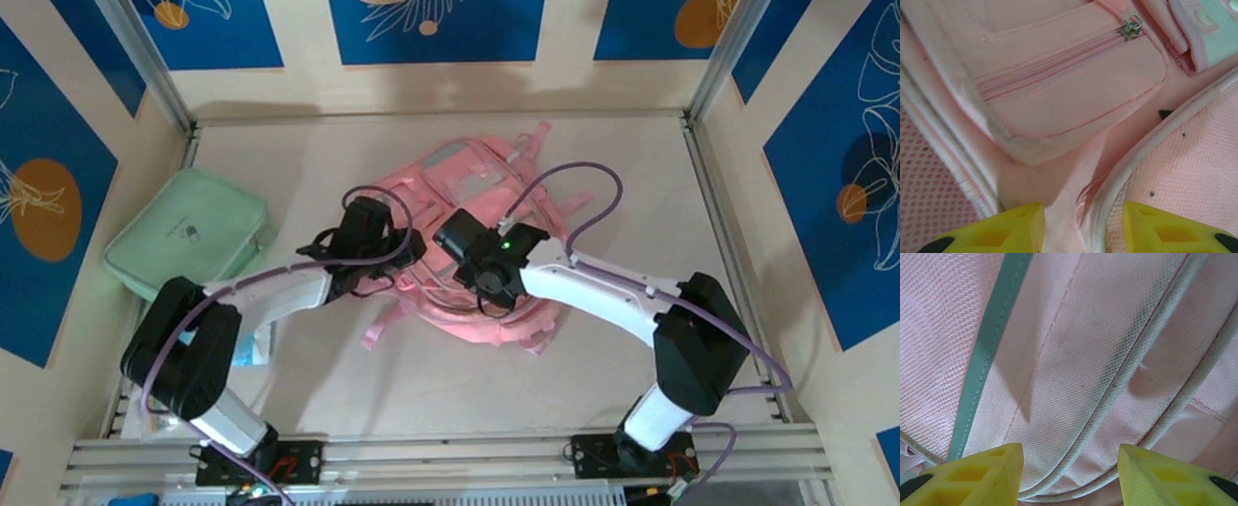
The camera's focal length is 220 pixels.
Prompt: What's the along-axis gap between the gripper tips and the zipped pocket located at x=1068, y=75?
Response: 44 mm

Prompt: Does the extended centerline of the gripper come within 33 mm of the zipped pocket located at x=1068, y=75?
Response: No

